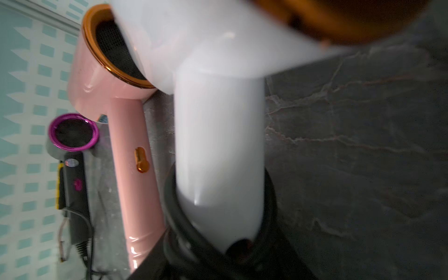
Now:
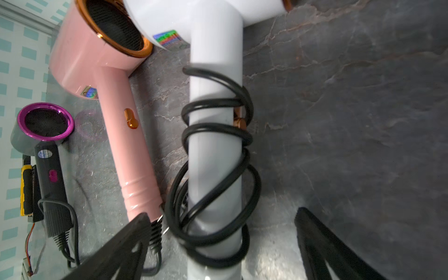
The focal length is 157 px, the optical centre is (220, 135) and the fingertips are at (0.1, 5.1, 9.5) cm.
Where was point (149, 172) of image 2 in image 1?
[157, 226]
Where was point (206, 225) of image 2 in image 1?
out of view
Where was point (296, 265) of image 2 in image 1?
out of view
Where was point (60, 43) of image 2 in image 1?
[73, 71]
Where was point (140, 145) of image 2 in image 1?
[150, 193]
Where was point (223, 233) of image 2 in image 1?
out of view
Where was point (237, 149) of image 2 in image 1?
out of view
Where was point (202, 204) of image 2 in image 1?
out of view
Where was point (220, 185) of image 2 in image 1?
out of view
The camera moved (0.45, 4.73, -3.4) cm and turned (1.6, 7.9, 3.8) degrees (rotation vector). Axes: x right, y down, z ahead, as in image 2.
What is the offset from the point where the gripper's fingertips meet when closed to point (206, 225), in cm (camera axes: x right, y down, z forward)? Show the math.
Match in image 1: out of view, so can't triangulate
Estimated depth ≈ 8.6 cm
Right of the camera ≈ -0.8 cm
Down from the camera ≈ 4.6 cm
Offset = (right, down, depth) − fingertips = (-0.8, 4.6, 8.6) − (0.1, 5.1, 9.5) = (-0.9, -0.5, -0.9) cm
Is that point where the fingertips would close? yes
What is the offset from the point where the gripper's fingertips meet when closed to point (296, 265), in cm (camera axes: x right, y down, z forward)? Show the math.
Match in image 1: out of view, so can't triangulate
Estimated depth ≈ 10.4 cm
Right of the camera ≈ 5.1 cm
Down from the camera ≈ 8.0 cm
Offset = (right, down, depth) − fingertips = (5.1, 8.0, 10.4) − (0.1, 5.1, 9.5) = (5.0, 2.9, 0.9) cm
Is that point where the fingertips would close? no
